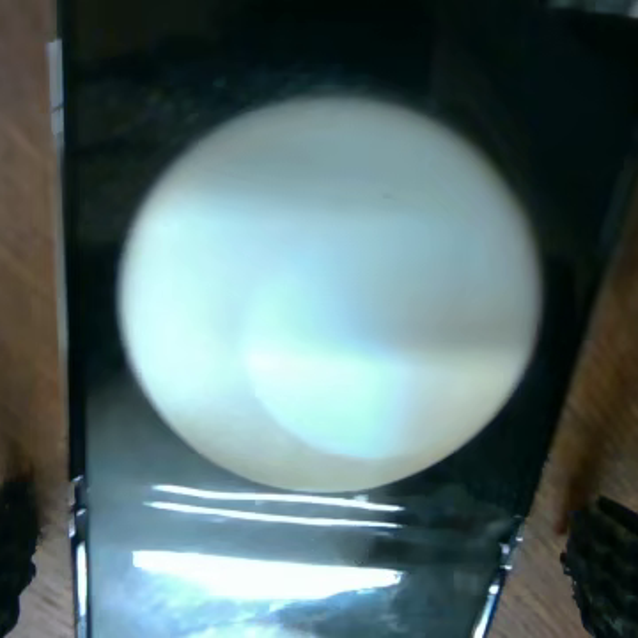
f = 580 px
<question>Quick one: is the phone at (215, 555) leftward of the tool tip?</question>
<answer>yes</answer>
